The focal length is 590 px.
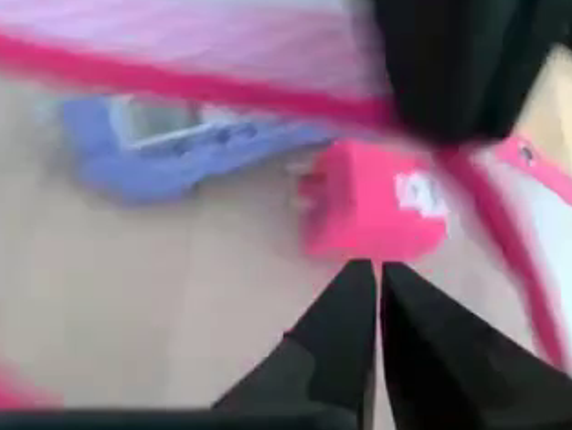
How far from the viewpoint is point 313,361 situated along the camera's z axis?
0.069 m

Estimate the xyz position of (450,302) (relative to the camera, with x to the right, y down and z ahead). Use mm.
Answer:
(24, 13, 86)

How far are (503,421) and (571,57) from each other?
1.313 feet

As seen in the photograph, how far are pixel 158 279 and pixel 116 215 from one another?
0.022m

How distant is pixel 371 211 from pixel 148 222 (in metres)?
0.070

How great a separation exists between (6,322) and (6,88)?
68mm

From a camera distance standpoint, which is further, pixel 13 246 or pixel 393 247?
pixel 393 247

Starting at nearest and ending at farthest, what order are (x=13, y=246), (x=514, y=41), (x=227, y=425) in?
1. (x=227, y=425)
2. (x=514, y=41)
3. (x=13, y=246)

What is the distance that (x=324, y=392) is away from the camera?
0.062 metres

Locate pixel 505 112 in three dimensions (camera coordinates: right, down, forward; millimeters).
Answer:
(27, -13, 71)

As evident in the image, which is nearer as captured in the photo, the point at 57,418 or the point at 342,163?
the point at 57,418

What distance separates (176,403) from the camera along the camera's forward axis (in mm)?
162

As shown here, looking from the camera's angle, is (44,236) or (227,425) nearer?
(227,425)

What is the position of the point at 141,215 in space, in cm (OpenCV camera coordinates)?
(-4.2, 0.0, 18.0)

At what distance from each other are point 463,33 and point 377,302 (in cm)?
4.8

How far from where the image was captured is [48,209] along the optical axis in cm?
16.7

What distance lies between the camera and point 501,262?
0.844ft

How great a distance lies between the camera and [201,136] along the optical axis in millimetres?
189

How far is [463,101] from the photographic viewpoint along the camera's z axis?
0.069 m

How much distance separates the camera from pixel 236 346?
0.583 ft

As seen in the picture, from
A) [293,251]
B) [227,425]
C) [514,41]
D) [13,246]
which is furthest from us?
[293,251]

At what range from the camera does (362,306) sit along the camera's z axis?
84mm
